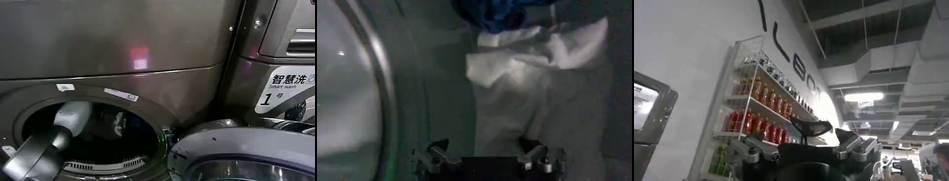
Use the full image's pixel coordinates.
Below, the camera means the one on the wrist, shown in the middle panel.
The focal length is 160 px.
distance camera the surface at (570, 108)
I need it in cm.
Answer:
19.9 centimetres.
